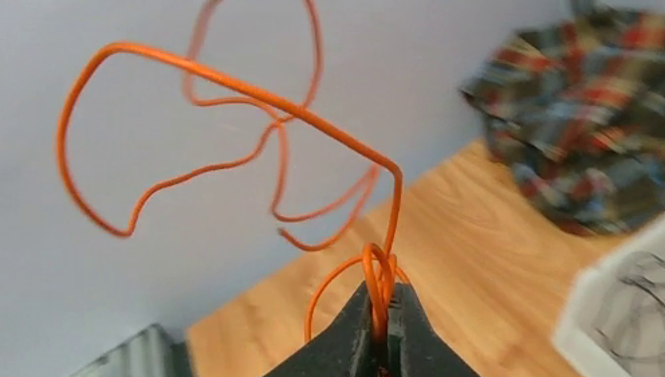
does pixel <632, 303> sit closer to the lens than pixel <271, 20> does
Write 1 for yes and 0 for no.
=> 1
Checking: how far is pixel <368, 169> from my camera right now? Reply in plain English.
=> Somewhere near 796 millimeters.
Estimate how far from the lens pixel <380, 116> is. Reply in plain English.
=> The depth is 773 millimeters.
